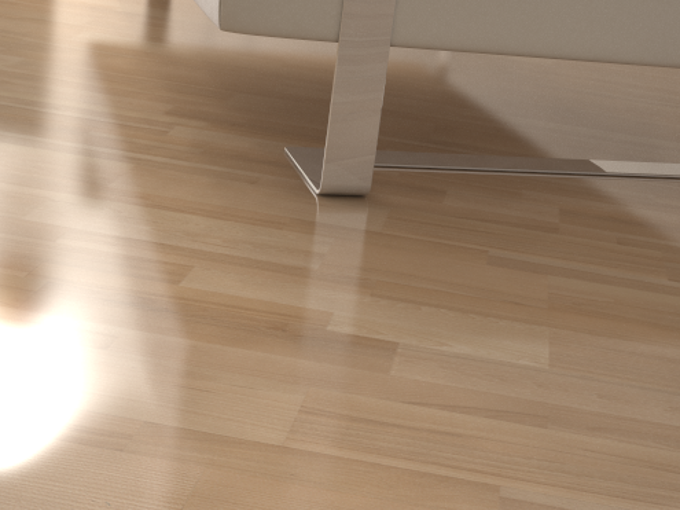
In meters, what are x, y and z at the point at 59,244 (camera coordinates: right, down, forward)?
(-0.27, -0.01, 1.18)

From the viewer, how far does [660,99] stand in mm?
2234

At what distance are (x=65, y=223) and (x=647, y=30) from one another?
2.39ft

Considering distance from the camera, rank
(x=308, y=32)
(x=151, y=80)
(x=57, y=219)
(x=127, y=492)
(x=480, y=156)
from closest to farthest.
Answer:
(x=127, y=492), (x=57, y=219), (x=308, y=32), (x=480, y=156), (x=151, y=80)

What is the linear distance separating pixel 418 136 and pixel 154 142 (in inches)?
15.8

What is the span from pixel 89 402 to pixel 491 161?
2.85 feet

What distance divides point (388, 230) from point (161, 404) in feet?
1.59

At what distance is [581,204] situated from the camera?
4.99 ft

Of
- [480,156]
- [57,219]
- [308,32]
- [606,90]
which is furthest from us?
[606,90]

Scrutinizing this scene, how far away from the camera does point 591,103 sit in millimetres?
2120

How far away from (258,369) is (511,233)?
0.49 m

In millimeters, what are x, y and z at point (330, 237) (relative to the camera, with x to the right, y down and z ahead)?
(-10, -20, 1293)

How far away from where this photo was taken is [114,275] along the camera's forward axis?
1.13 meters

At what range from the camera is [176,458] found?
0.84m

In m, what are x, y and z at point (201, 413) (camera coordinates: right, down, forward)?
(-0.10, 0.11, 0.90)

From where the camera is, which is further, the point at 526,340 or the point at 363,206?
the point at 363,206

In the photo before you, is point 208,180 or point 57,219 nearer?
point 57,219

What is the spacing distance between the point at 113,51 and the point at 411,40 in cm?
82

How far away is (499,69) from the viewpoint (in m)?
2.32

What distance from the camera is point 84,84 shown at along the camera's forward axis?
1.80 meters

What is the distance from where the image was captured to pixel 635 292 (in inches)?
48.9

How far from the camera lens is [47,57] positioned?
1.94 meters
